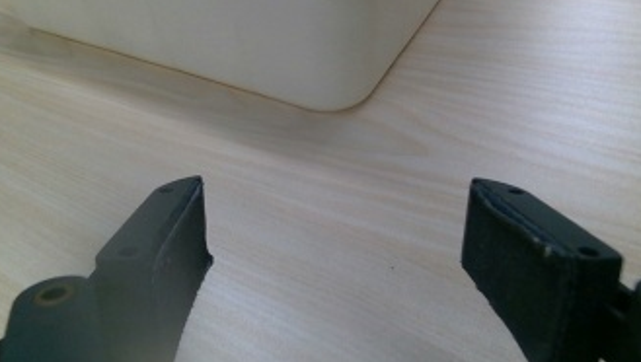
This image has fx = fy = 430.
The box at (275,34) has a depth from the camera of 18 centimetres.
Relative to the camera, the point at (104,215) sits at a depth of 18 centimetres.
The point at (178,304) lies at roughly 8 centimetres from the camera.
